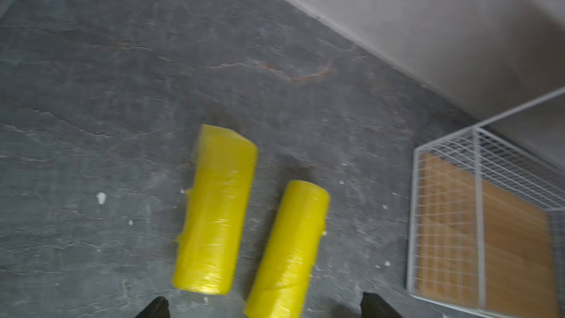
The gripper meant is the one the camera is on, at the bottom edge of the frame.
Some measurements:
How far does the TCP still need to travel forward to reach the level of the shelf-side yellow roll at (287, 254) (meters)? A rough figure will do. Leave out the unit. 0.10
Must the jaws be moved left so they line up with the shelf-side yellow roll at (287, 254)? No.
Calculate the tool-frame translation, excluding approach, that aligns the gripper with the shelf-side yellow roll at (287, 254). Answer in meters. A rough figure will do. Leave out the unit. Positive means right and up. [0.02, -0.06]
